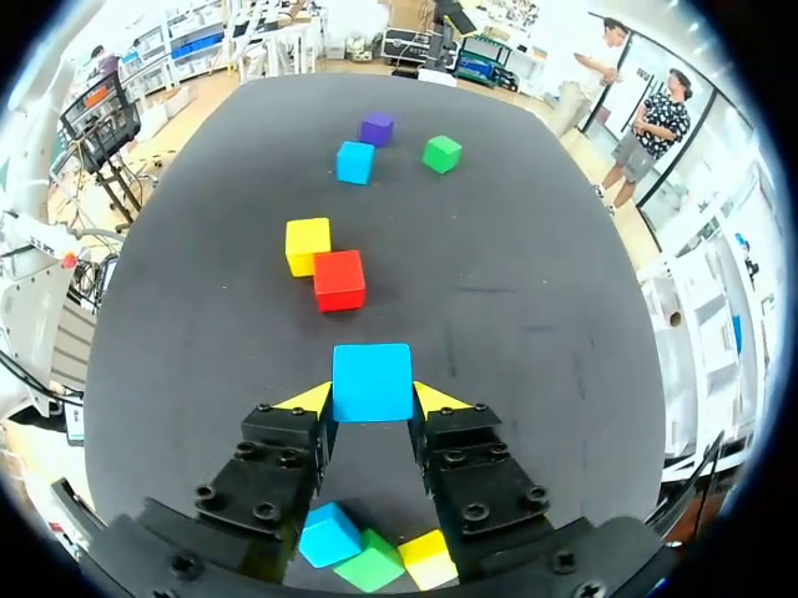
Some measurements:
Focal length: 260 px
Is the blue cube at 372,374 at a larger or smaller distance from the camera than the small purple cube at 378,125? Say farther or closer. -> closer
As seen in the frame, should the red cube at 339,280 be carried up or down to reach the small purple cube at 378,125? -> up
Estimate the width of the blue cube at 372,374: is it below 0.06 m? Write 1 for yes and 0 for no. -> 1
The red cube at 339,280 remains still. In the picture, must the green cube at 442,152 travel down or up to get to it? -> down
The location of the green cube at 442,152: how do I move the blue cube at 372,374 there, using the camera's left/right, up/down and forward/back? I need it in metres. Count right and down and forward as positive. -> (0.067, -0.179, 0.151)
